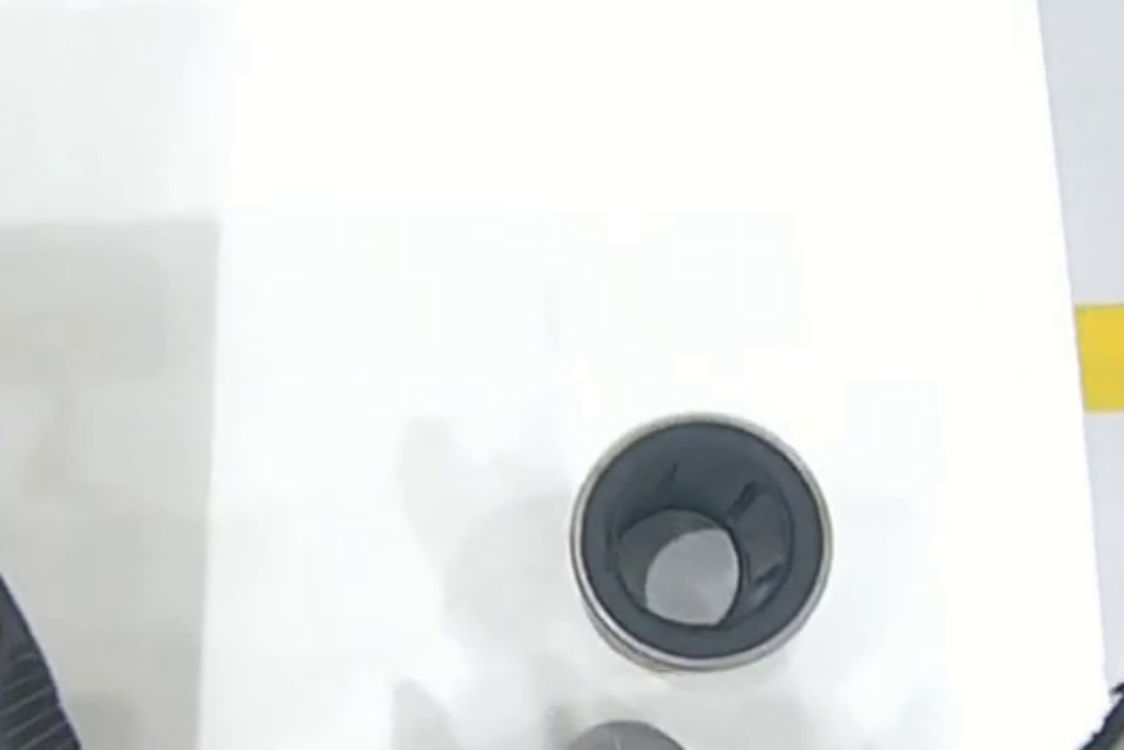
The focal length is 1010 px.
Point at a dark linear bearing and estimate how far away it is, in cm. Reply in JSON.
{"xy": [678, 477], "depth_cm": 22.7}
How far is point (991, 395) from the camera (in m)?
0.272
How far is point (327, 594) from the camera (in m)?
0.273
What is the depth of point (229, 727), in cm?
26.8
